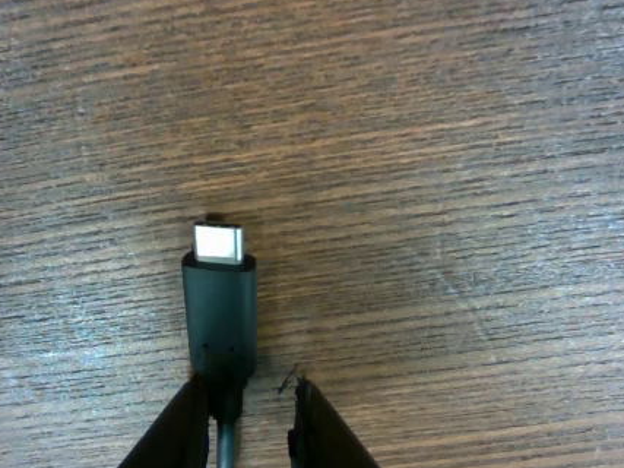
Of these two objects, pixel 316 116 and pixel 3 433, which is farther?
pixel 3 433

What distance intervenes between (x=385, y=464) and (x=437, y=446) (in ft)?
0.039

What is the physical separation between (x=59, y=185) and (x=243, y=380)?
0.048 m

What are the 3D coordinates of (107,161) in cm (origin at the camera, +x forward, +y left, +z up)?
(7.1, 3.2, 1.1)

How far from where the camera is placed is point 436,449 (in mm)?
106

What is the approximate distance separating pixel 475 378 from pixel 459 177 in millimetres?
43

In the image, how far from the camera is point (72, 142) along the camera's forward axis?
69mm

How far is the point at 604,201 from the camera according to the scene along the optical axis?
0.084 m

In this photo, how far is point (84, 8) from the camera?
0.062 metres

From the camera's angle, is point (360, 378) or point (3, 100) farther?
point (360, 378)

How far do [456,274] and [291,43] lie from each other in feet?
0.159

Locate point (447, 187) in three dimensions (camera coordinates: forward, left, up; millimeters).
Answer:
(80, -22, 7)

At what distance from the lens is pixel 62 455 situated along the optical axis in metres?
0.097

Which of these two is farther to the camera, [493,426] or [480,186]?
[493,426]

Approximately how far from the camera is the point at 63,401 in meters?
0.090

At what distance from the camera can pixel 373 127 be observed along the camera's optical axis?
2.91 inches

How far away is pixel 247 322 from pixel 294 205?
0.022m

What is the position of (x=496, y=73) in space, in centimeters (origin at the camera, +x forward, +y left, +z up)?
(7.3, -2.7, 2.3)

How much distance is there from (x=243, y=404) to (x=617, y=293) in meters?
0.073

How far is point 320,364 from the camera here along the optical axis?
0.304ft

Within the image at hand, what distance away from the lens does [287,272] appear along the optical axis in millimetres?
83
